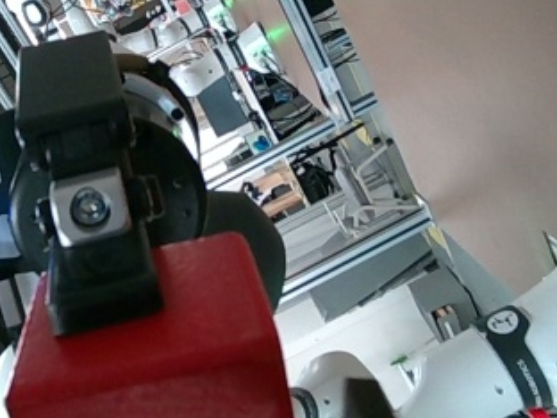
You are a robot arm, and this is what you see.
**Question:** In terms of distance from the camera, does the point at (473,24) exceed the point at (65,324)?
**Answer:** Yes.

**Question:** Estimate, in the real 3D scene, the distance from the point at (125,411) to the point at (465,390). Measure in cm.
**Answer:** The vector from the point at (125,411) to the point at (465,390) has a length of 77.4 cm.

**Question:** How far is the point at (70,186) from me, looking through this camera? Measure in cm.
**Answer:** The depth of the point at (70,186) is 15.7 cm.

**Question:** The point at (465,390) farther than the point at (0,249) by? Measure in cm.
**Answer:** Compared with the point at (0,249), the point at (465,390) is farther from the lens by 54.2 cm.

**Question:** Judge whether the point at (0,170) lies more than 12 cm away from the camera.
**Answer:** Yes.

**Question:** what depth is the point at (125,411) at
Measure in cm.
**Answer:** The distance from the camera to the point at (125,411) is 13.4 cm.

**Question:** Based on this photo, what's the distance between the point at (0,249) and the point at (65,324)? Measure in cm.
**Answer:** The 3D distance between the point at (0,249) and the point at (65,324) comes to 18.5 cm.

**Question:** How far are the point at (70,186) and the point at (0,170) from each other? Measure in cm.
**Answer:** The point at (70,186) and the point at (0,170) sit about 15.9 cm from each other.

